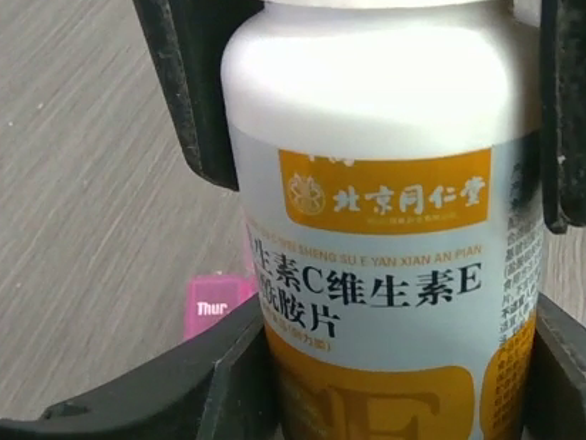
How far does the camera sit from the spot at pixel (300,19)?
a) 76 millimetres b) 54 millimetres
a)
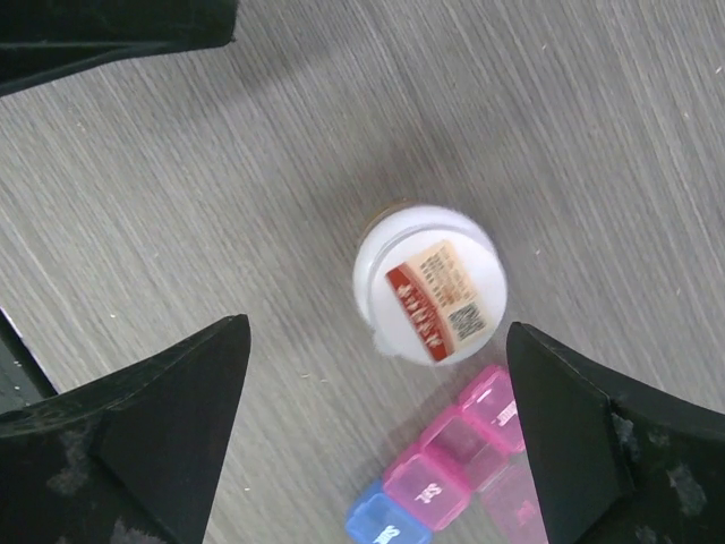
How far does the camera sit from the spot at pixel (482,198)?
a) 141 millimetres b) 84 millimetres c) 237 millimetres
c)
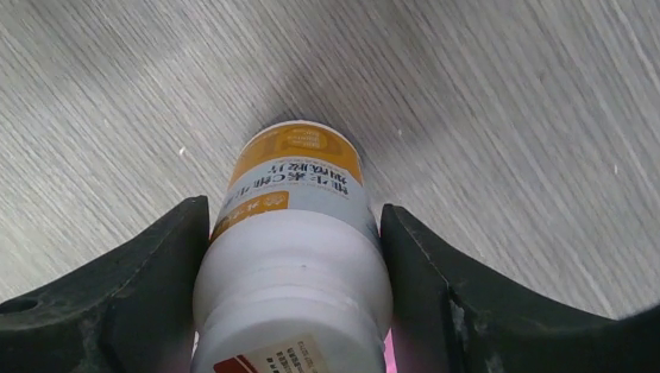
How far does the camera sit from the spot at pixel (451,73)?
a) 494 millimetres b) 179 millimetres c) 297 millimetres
b)
